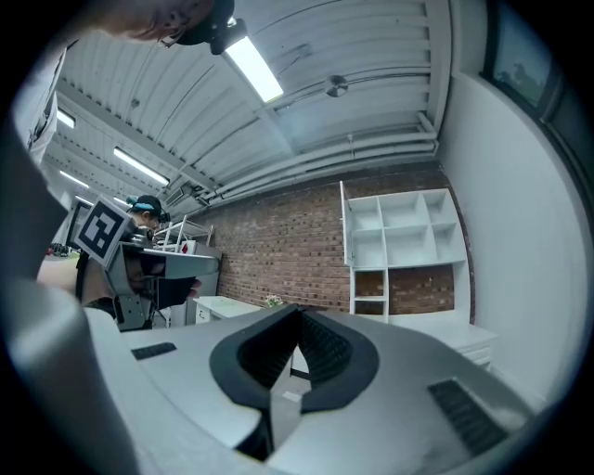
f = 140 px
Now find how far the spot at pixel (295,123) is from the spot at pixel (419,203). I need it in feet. 5.6 ft
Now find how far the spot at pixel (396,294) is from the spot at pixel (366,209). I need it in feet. 3.0 ft
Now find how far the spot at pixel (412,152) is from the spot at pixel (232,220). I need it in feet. 9.8 ft
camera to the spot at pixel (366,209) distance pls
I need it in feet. 4.6 ft
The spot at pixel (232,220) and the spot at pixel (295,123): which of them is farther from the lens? The spot at pixel (232,220)
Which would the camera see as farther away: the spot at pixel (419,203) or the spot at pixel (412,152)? The spot at pixel (412,152)
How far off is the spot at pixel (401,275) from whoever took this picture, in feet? 3.8 ft
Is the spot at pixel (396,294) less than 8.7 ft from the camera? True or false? True
